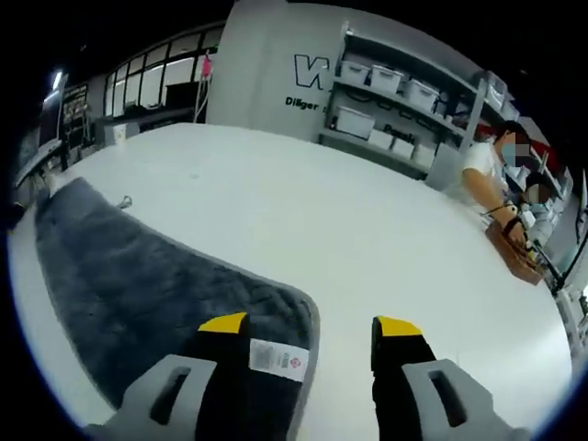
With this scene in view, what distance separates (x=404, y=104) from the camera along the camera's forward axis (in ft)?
4.418

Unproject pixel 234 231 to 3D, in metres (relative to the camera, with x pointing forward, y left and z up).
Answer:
(0.248, 0.092, -0.004)

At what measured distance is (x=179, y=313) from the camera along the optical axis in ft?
0.440

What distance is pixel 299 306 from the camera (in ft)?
0.577

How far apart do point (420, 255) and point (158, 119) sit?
2746mm

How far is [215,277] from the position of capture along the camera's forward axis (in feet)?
0.586

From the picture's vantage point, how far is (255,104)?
2.141 m

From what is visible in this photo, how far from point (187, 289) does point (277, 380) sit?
0.116 metres

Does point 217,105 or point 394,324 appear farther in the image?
point 217,105

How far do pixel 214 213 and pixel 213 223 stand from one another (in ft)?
0.081

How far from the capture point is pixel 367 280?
23.1 centimetres

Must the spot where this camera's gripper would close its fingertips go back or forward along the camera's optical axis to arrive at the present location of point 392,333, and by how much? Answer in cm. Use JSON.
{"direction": "back", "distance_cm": 4.3}

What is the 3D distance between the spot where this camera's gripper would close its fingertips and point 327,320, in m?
0.061

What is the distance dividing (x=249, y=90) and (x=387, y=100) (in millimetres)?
1763

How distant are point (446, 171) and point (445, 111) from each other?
151.8 centimetres

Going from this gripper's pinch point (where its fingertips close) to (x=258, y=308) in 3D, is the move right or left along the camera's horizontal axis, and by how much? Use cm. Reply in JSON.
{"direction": "left", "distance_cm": 5.3}

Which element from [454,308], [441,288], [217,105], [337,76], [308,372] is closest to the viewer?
[308,372]

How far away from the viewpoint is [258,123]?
2.303 metres

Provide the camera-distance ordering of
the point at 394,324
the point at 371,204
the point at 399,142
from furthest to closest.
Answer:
1. the point at 399,142
2. the point at 371,204
3. the point at 394,324

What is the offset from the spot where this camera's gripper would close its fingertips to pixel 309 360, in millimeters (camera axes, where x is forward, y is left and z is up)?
(7, 7, -54)

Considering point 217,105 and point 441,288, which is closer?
point 441,288

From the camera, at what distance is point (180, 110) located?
1853 mm

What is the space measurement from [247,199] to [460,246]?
501 mm

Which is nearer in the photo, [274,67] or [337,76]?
[337,76]

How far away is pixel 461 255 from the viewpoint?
33.6 centimetres

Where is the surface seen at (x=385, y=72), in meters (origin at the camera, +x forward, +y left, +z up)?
(1.212, -0.735, 1.417)

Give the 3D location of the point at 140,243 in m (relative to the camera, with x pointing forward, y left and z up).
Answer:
(0.178, 0.204, -0.018)
